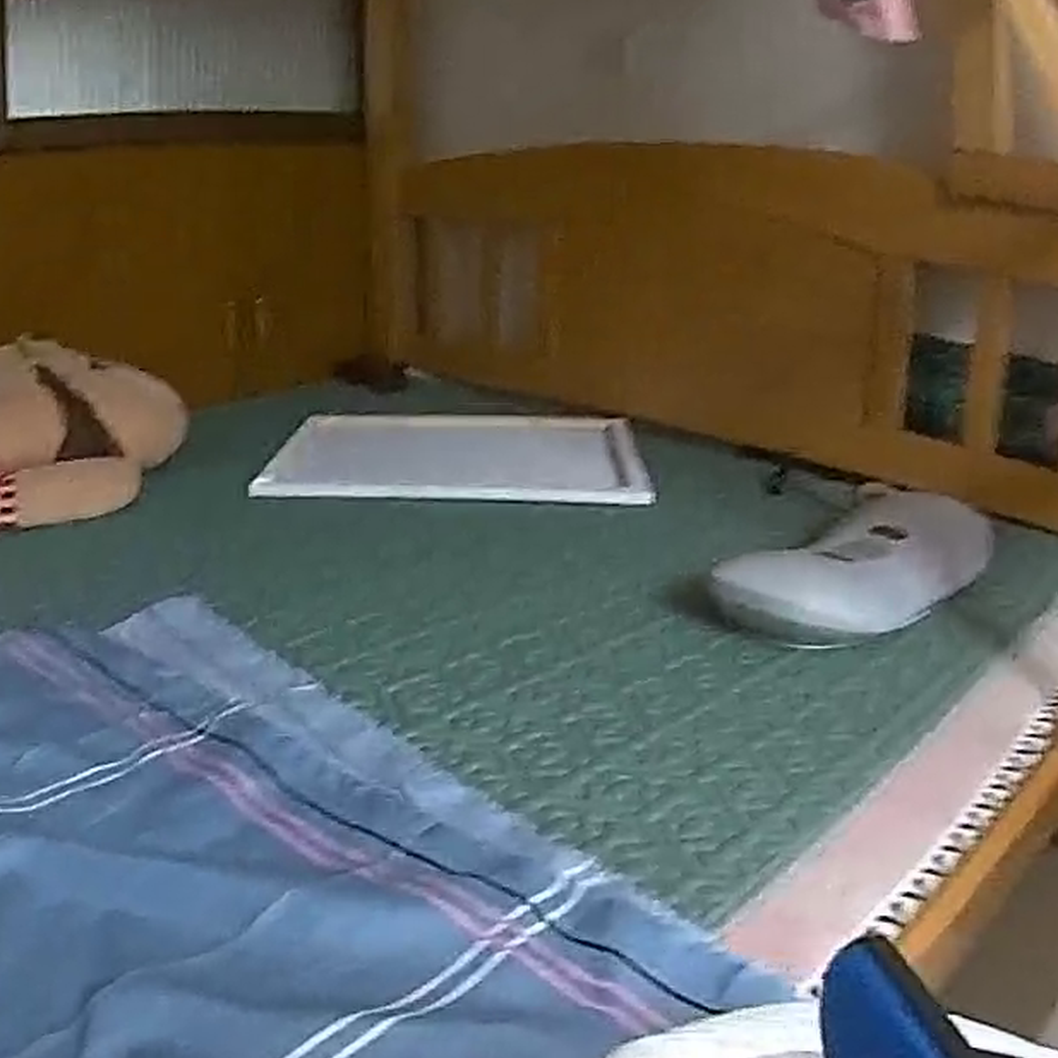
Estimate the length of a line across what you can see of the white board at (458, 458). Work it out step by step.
Physical size ≈ 50.5 cm
Edges: (272, 454), (644, 462)
Size in pixels = √((644 - 272)² + (462 - 454)²) = 372 px
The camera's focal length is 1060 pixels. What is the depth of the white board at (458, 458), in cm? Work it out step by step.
Distance = focal length · physical size / size in pixels = 1060 · 50.5 / 372 = 143.9 cm
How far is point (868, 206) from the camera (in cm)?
118.0
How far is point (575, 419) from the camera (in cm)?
159.6
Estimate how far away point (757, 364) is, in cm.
139.9
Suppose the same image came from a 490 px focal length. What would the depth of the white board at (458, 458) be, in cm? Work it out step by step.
Distance = focal length · physical size / size in pixels = 490 · 50.5 / 372 = 66.5 cm
